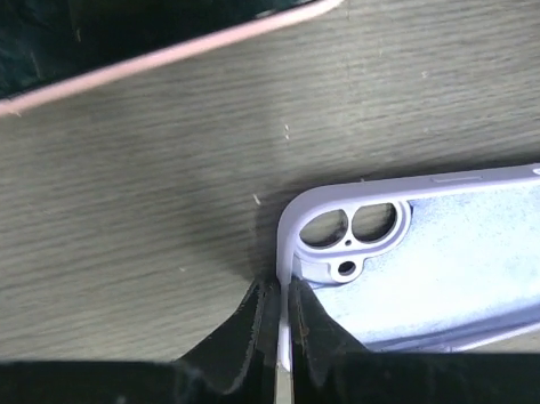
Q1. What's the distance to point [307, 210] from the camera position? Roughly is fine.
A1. 0.13 meters.

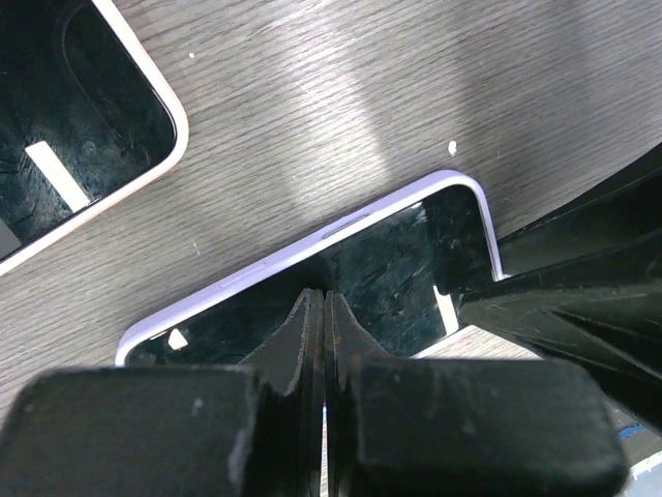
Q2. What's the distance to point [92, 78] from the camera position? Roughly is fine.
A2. 0.10 meters.

